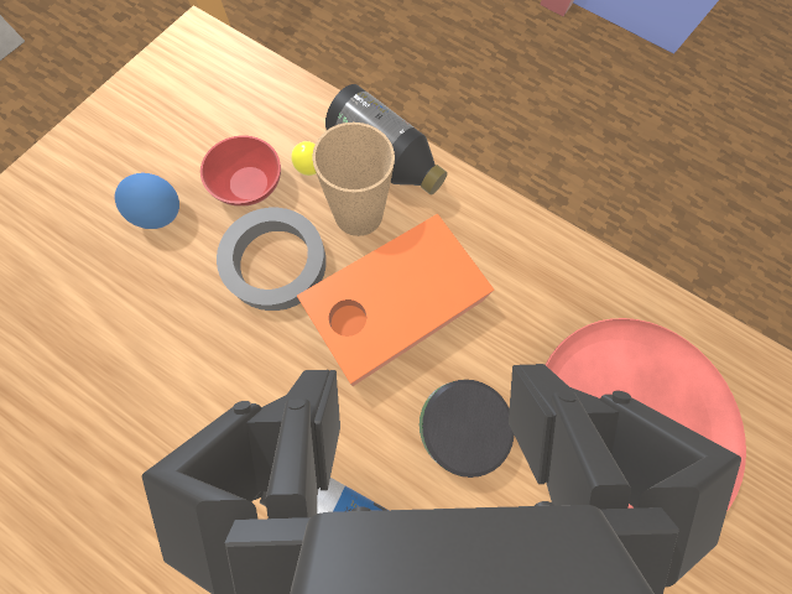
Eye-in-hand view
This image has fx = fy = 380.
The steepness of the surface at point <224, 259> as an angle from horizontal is 0 degrees.
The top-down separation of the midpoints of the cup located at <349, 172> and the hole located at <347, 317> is 13 cm.
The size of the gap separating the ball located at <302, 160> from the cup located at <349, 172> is 3 cm.
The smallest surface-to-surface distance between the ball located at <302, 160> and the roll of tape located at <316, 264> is 5 cm.
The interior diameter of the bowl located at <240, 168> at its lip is 8 cm.
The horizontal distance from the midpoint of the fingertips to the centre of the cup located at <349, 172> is 21 cm.
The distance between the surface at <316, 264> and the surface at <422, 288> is 11 cm.
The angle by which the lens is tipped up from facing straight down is 17 degrees.
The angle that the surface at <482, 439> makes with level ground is 0 degrees.
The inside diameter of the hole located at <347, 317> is 4 cm.
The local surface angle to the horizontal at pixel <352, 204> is 86 degrees.
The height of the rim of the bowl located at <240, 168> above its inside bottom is 3 cm.
